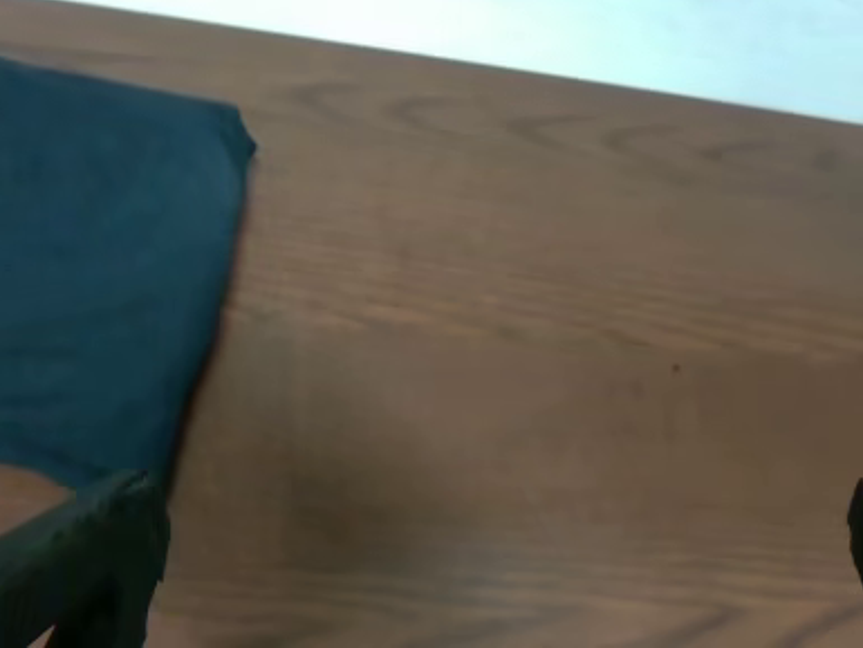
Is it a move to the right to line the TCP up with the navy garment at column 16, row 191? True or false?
false

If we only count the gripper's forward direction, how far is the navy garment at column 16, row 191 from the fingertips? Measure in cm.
29.9 centimetres

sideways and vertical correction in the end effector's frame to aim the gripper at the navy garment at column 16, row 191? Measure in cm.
left: 27.4 centimetres, down: 7.6 centimetres

